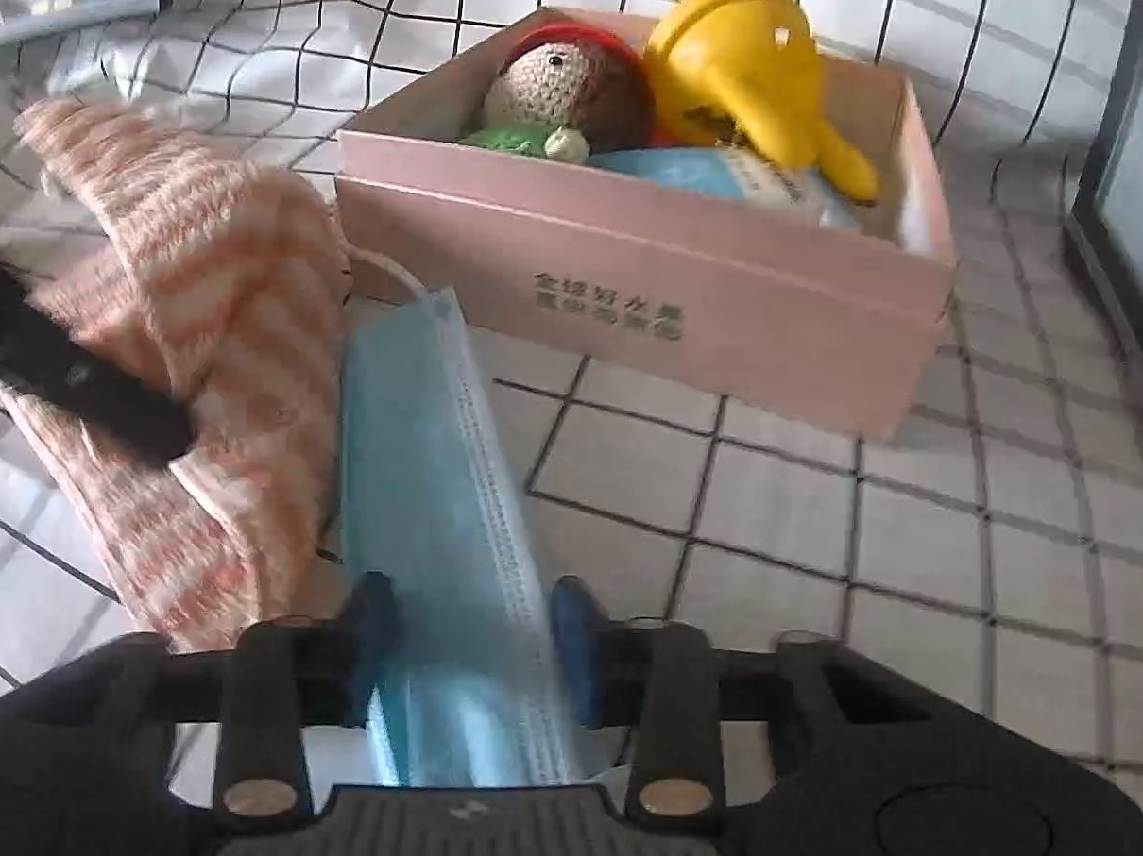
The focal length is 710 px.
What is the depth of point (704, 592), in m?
0.162
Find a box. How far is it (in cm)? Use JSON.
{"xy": [807, 323], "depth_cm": 18.0}
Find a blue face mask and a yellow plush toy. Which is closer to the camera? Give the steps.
Blue face mask: pixel (402, 485), depth ≈ 17.7 cm
Yellow plush toy: pixel (733, 55), depth ≈ 24.0 cm
Comparison: 17.7 < 24.0
Closer: blue face mask
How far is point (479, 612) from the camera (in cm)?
14.0
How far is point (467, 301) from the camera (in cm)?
23.4
